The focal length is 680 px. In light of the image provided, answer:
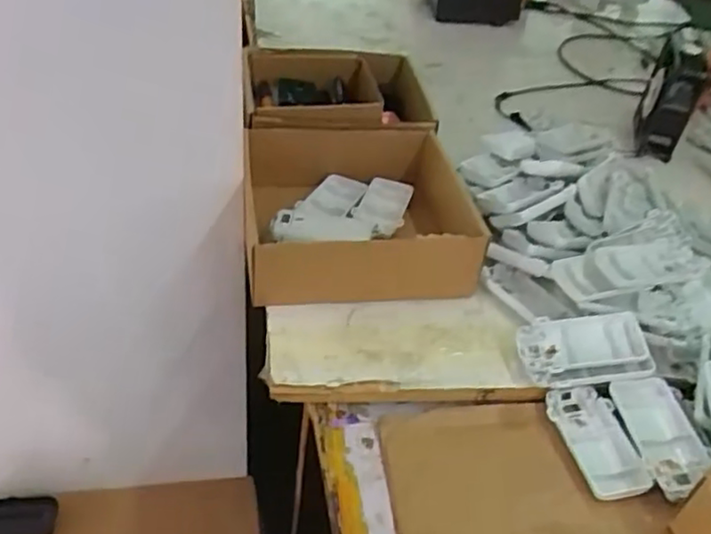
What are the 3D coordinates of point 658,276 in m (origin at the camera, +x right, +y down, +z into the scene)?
(0.258, 0.008, 0.588)

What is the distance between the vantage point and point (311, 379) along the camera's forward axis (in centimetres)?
52.7

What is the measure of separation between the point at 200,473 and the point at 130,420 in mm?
167

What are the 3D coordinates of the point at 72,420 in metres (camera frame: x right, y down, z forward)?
(-0.319, 0.173, 0.743)

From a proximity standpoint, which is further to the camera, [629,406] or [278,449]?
[278,449]

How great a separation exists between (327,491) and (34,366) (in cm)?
38.6

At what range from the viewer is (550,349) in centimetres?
56.2

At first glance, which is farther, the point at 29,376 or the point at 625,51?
the point at 625,51

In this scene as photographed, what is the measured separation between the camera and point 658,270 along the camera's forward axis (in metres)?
0.592

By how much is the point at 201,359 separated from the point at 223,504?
0.254 meters

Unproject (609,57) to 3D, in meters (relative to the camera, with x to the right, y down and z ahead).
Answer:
(0.391, -0.323, 1.080)

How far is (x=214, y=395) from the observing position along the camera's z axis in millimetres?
749

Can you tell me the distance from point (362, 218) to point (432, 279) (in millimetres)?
117

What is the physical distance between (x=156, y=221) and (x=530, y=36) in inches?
30.88

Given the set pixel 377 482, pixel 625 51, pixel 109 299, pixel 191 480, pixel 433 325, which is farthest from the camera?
pixel 625 51

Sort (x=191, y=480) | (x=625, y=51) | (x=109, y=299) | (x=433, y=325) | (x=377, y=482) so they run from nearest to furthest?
(x=377, y=482), (x=433, y=325), (x=109, y=299), (x=191, y=480), (x=625, y=51)

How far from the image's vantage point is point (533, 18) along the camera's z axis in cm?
114.9

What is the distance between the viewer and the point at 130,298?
64.9 centimetres

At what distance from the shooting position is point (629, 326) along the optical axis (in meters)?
0.562

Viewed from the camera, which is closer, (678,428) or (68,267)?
(678,428)

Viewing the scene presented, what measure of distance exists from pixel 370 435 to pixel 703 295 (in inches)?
12.97

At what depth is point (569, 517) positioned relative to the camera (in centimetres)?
47.2

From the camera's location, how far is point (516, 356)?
0.569 meters
